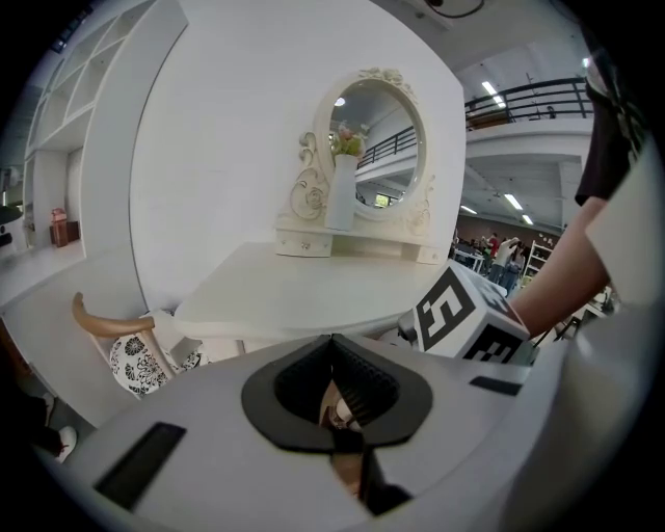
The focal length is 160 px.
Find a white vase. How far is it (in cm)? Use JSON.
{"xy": [342, 193], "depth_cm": 47.0}
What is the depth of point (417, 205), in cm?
65.7
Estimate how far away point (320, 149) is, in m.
0.47
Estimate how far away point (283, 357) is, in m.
0.07
